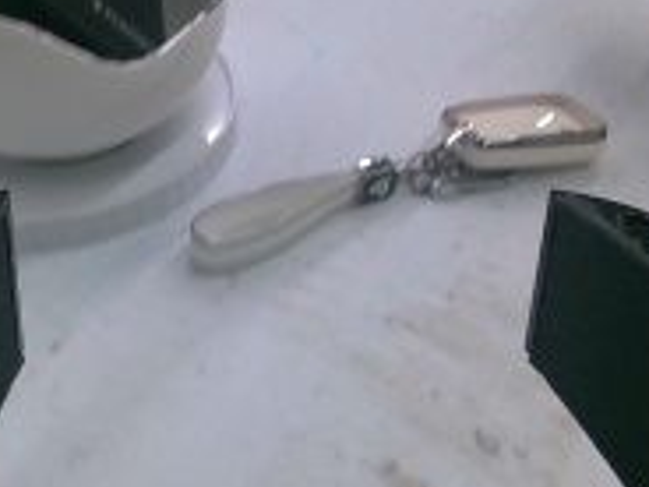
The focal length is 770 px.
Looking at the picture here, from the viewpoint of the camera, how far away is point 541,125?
0.331 metres

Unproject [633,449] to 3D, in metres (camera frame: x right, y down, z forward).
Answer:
(0.034, 0.023, 0.093)

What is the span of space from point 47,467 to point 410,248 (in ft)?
0.502

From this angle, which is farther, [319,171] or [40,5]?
[319,171]

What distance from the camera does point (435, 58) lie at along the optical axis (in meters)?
0.398

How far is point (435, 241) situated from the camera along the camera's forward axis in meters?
0.301

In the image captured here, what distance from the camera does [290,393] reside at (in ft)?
0.800

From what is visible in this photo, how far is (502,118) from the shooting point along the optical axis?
330 millimetres

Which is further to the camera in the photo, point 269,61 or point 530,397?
point 269,61

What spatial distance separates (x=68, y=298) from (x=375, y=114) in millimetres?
169

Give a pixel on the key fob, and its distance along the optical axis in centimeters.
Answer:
(520, 135), 32.0 centimeters

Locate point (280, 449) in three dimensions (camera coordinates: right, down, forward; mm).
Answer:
(-14, 61, 229)

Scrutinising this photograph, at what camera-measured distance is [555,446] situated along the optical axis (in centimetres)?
24.4

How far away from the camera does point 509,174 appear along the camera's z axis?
0.329m

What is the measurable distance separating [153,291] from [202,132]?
8.0 cm

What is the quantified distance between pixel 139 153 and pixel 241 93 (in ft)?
0.253

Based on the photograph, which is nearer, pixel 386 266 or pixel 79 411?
pixel 79 411

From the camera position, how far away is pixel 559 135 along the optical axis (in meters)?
0.323
